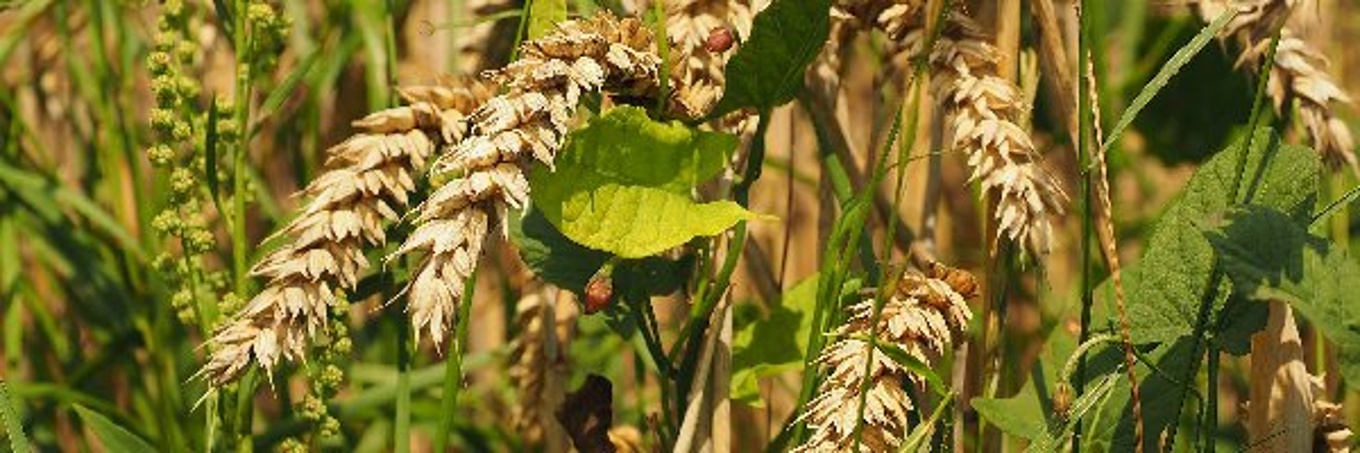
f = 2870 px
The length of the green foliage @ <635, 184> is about 5.0 centimeters.
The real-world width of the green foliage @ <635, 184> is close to 3.4 centimeters.
